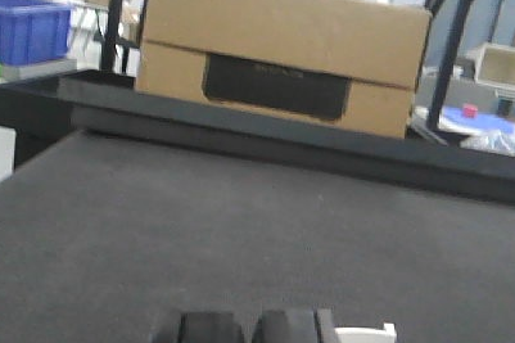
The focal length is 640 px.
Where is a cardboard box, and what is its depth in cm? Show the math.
Position in the image: (247, 45)
Edges: (143, 26), (418, 74)
Size in the image = sqrt((418 - 143)^2 + (74 - 26)^2) = 279 px
Physical size ≈ 46.4 cm
Depth = focal length * physical size / size in the image = 640 * 46.4 / 279 = 106.4 cm
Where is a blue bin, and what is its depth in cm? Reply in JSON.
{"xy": [27, 27], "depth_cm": 171.4}
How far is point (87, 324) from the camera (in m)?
0.47
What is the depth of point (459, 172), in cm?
106.5
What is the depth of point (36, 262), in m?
0.56
